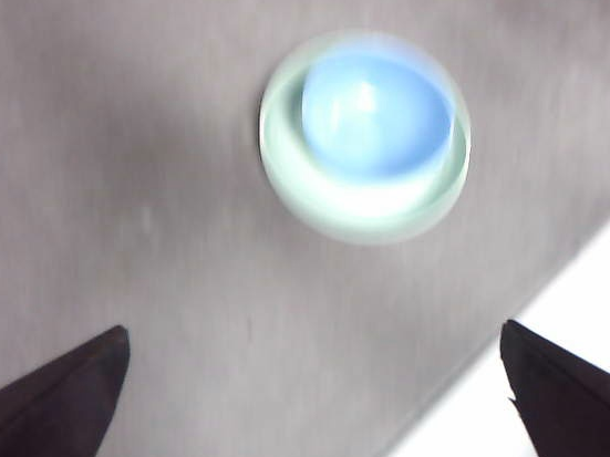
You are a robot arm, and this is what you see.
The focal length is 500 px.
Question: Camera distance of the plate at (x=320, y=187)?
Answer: 18.3 inches.

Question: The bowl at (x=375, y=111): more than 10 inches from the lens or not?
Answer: yes

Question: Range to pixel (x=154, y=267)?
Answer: I'd estimate 17.3 inches.

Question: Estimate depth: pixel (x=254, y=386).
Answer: Roughly 16.7 inches.

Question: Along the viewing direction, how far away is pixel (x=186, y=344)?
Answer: It's about 16.8 inches away.

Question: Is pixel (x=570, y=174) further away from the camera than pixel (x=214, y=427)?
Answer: yes

